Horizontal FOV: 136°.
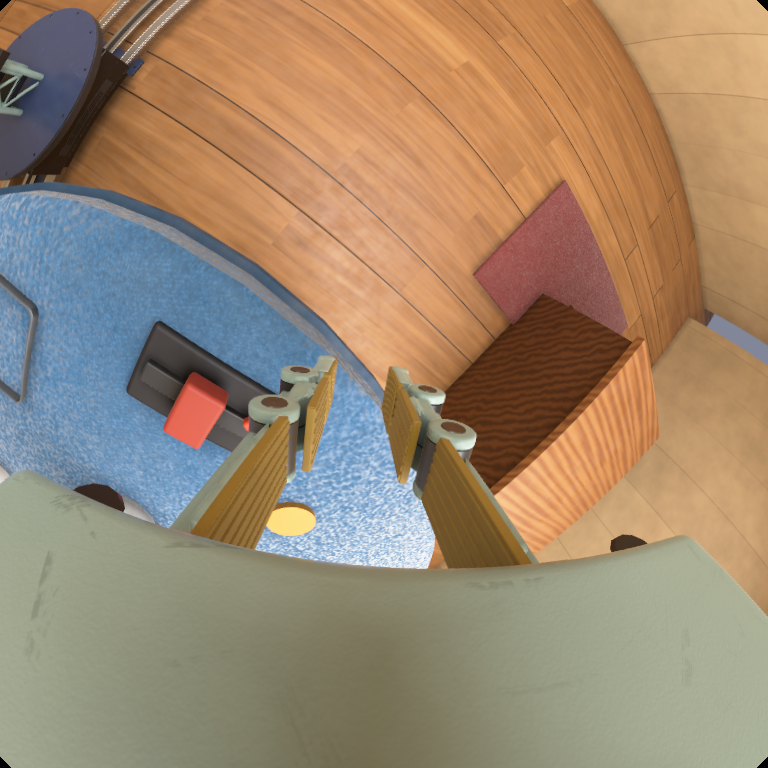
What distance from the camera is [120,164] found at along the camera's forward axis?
551 millimetres

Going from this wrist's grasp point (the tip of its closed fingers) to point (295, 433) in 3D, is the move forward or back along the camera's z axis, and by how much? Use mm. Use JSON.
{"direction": "back", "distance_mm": 75}

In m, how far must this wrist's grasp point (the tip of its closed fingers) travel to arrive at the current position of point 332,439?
0.12

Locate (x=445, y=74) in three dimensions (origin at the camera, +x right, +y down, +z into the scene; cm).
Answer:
(18.7, -94.0, 64.5)

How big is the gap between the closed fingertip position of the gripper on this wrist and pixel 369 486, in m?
0.19

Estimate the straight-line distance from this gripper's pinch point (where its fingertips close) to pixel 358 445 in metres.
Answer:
0.13

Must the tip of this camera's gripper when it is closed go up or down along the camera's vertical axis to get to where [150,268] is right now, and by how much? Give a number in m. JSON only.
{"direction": "up", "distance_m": 0.092}

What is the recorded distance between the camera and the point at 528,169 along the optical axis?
0.86 metres

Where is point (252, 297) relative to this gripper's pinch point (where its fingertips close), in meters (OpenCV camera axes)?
(-0.084, -0.073, 0.025)

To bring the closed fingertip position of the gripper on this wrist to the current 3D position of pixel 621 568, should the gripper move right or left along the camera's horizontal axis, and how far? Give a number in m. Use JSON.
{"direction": "right", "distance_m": 0.047}

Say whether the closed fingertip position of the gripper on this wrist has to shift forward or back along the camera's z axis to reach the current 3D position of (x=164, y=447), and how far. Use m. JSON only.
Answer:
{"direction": "forward", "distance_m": 0.062}

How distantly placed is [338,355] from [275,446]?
0.674 feet

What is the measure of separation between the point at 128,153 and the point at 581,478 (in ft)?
5.92

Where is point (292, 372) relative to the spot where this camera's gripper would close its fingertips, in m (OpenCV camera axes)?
(-0.033, -0.013, -0.036)

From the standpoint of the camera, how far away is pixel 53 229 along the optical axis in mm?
135

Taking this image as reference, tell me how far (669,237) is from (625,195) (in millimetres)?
522

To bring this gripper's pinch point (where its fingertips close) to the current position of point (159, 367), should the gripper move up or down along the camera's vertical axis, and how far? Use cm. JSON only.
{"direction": "up", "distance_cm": 2.0}

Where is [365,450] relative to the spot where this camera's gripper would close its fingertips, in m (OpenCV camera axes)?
(-0.004, 0.060, 0.124)

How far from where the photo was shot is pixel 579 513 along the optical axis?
45.85 inches

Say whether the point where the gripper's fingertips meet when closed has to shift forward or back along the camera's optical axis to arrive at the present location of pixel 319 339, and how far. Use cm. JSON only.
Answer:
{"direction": "forward", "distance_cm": 7.6}
